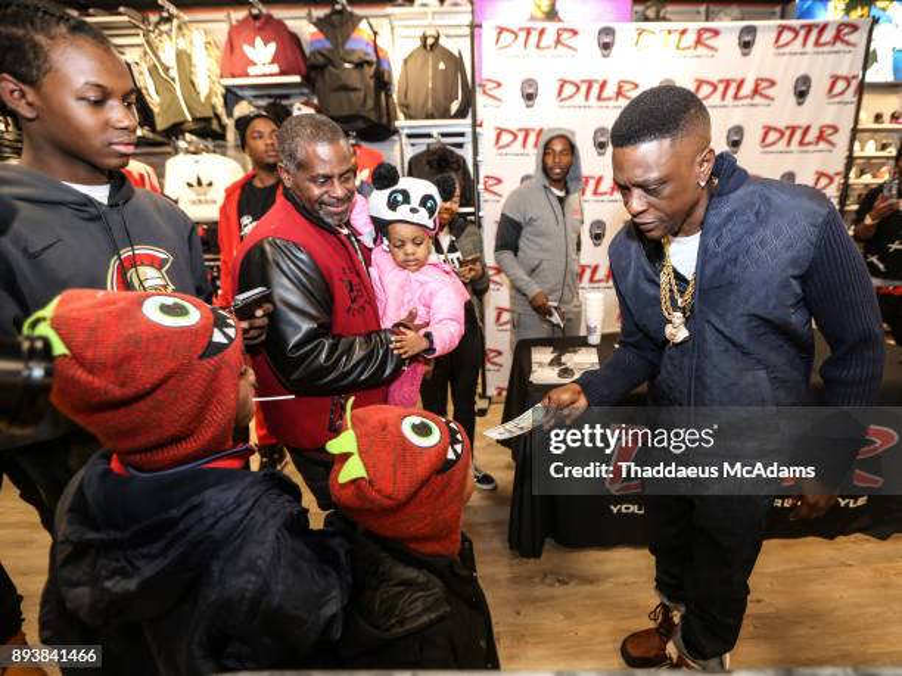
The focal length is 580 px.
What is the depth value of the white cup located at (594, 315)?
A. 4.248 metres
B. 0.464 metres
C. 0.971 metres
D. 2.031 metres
D
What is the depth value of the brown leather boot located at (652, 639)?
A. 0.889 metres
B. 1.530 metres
B
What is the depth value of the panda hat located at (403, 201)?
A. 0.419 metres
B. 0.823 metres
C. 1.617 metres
C
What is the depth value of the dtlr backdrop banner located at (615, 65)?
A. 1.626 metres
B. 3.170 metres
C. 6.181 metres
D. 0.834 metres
B
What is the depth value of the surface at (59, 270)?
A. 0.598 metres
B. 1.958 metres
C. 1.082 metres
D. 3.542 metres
C
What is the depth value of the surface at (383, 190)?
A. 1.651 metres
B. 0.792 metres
A
